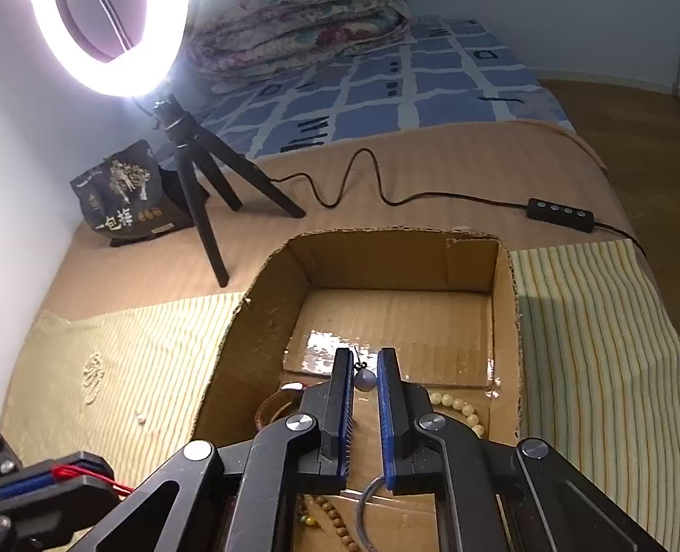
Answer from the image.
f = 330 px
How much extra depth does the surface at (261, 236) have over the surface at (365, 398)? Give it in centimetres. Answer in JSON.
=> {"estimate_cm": 16.4}
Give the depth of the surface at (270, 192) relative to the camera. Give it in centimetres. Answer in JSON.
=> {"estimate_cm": 35.6}
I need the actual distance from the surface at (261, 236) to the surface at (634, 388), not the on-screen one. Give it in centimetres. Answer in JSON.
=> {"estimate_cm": 39.2}
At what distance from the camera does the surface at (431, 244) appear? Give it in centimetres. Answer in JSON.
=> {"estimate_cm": 21.9}
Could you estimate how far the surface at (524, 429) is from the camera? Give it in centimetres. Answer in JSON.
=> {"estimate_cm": 16.9}
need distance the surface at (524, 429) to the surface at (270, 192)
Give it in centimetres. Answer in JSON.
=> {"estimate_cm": 32.9}
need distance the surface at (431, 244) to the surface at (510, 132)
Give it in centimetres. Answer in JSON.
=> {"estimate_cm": 27.8}
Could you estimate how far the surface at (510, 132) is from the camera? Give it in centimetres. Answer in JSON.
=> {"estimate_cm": 36.9}
